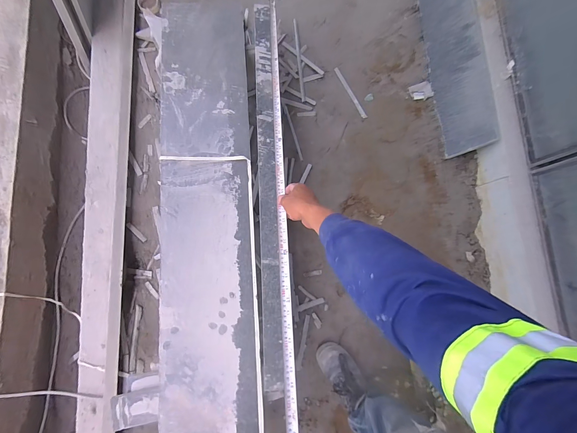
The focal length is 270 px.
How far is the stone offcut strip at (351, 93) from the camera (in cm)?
118.7
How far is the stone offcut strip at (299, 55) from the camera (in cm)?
117.7
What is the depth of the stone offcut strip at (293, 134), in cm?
112.6
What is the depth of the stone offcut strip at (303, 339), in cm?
100.4
